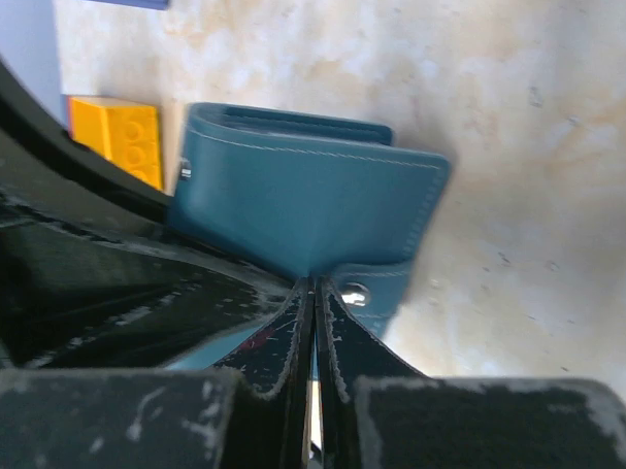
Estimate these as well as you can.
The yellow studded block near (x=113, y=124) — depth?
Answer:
It's about 281mm away.
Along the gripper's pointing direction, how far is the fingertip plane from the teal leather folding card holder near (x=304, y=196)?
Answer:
Roughly 10mm ahead of the tips.
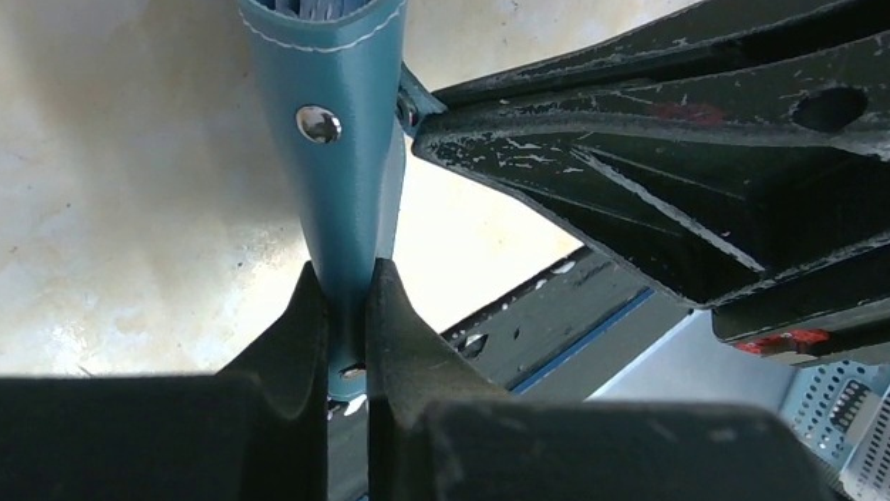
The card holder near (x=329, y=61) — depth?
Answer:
It's about 84mm away.
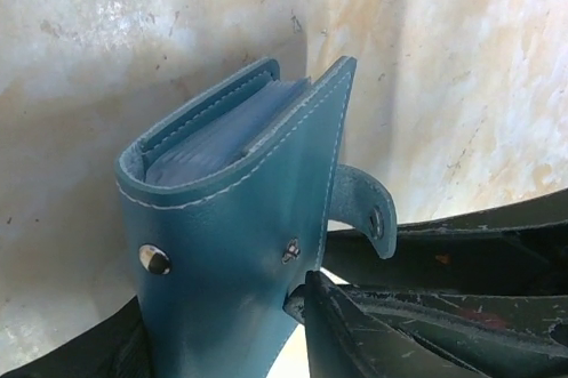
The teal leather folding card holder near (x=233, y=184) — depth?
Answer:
It's about 93mm away.
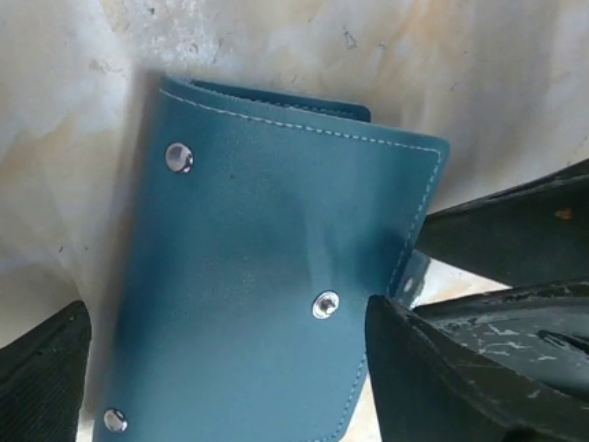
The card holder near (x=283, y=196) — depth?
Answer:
It's about 146mm away.
